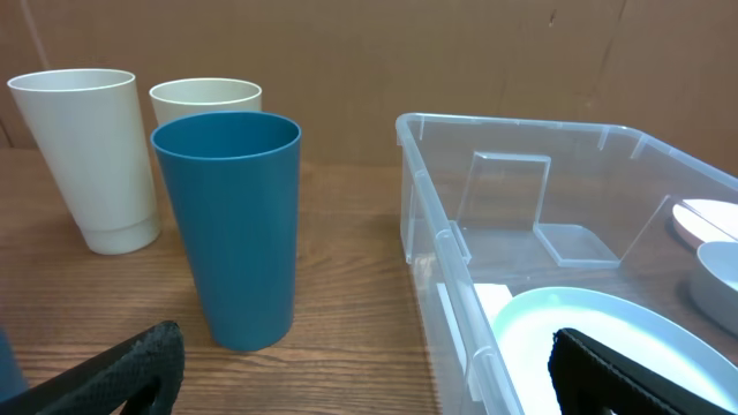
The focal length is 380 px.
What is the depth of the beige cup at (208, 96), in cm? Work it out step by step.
True size ≈ 8.6 cm
Endpoints: (154, 104), (261, 89)
Size in pixels = √((261 − 154)² + (104 − 89)²) = 108 px
Distance from the camera = focal length × true size / size in pixels = 380 × 8.6 / 108 = 30.3 cm
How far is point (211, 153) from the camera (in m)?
0.273
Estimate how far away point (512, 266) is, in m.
0.405
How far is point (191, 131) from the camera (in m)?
0.259
